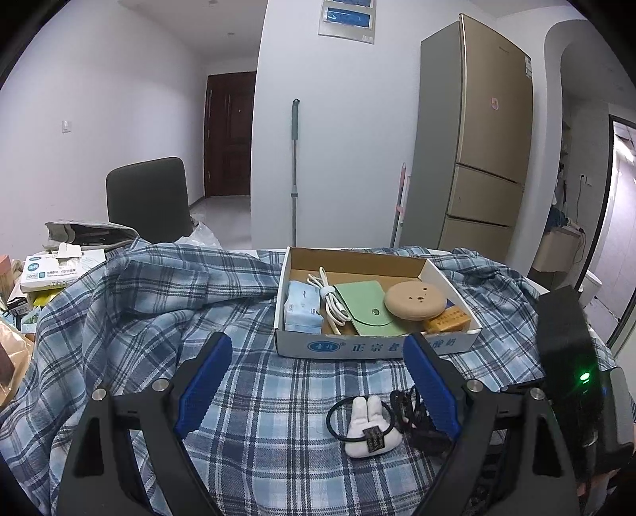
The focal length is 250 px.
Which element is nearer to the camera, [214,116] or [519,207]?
[519,207]

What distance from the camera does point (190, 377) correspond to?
0.239 ft

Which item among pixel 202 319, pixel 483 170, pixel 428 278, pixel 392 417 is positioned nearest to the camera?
pixel 392 417

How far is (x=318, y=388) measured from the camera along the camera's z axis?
0.213 m

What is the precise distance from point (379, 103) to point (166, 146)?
242.7 cm

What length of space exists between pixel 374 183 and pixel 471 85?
2.699 feet

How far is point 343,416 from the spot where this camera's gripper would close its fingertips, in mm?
112

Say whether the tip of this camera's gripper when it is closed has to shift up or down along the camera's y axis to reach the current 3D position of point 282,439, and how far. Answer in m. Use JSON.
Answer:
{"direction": "down", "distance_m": 0.104}

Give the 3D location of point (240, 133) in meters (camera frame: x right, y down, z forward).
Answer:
(-1.224, -2.131, 3.299)

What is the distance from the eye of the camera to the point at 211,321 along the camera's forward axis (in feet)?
0.884

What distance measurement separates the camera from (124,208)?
2.317ft

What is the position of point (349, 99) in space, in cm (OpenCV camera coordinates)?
(17.9, -94.3, 111.8)

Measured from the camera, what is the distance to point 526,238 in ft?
3.881

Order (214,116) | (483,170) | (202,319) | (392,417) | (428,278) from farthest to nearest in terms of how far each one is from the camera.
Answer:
(214,116) → (483,170) → (428,278) → (202,319) → (392,417)

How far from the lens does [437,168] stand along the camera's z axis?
105.1cm

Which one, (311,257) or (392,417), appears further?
(311,257)

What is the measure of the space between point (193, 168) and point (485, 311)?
151.11 inches

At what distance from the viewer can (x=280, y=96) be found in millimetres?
1081

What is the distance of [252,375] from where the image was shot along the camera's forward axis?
0.701ft

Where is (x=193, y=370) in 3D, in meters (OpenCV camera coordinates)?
(-0.046, 0.038, 0.077)

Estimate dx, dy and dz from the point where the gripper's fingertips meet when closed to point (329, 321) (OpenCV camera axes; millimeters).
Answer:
(13, 26, 146)

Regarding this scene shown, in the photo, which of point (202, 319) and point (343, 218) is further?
point (343, 218)

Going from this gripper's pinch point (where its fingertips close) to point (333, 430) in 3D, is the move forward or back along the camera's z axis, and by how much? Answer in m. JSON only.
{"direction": "forward", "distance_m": 0.037}

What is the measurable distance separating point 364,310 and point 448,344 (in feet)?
0.367

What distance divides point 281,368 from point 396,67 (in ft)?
5.193

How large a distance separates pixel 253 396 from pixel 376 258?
11.10 inches

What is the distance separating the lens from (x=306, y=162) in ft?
4.193
